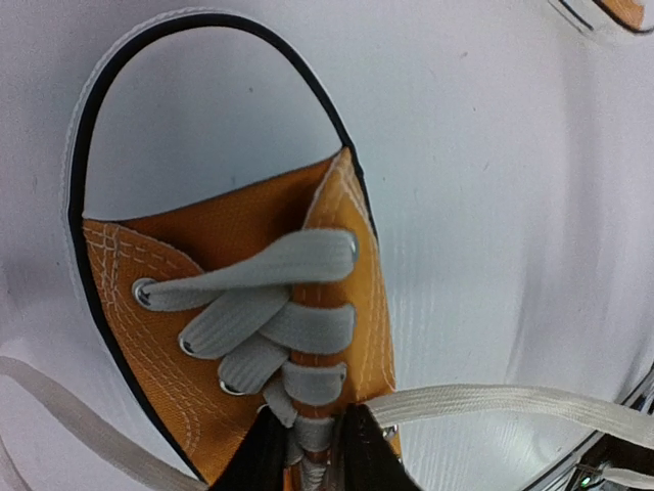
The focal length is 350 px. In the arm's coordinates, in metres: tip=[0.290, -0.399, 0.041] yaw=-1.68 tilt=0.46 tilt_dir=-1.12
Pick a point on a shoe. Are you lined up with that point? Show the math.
Shoe: at (219, 219)
Going straight down, the gripper lands at: (319, 415)
Gap right in the image ≈ -0.024 m
Gap up in the image ≈ 0.060 m
Image right, in the arm's axes = (cos(yaw), sin(yaw)) = (cos(-1.68), sin(-1.68)) = (-0.109, -0.994)
Image up, in the arm's axes = (-sin(yaw), cos(yaw)) = (0.994, -0.109)
Move = gap right · image right + gap up · image up = -0.024 · (-0.109, -0.994) + 0.060 · (0.994, -0.109) = (0.062, 0.017) m
Goal = tip + move = (0.290, -0.399) + (0.062, 0.017) = (0.352, -0.382) m
Distance to move = √(0.062² + 0.017²) = 0.064 m
Lined up (within 0.02 m)? 0.064 ≥ 0.02, so no
